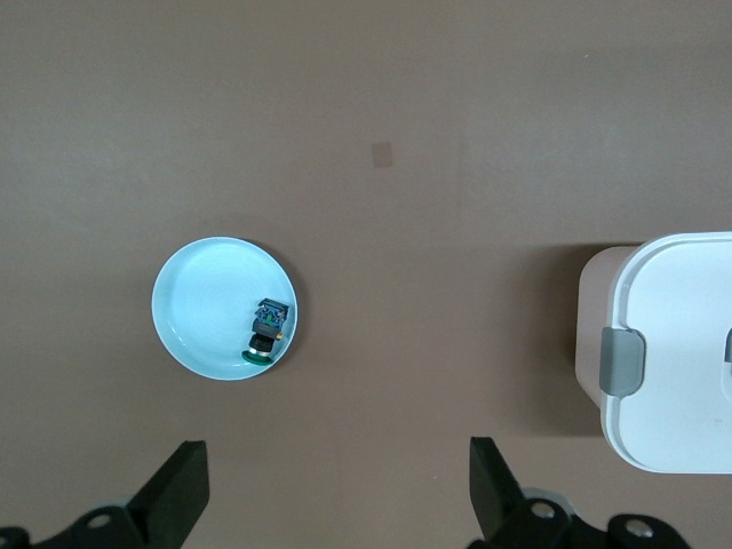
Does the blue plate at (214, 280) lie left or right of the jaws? Left
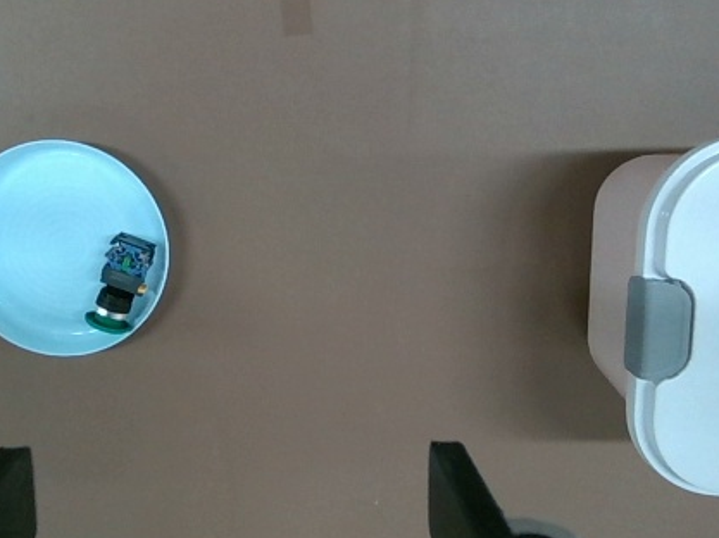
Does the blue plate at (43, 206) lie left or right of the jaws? Left
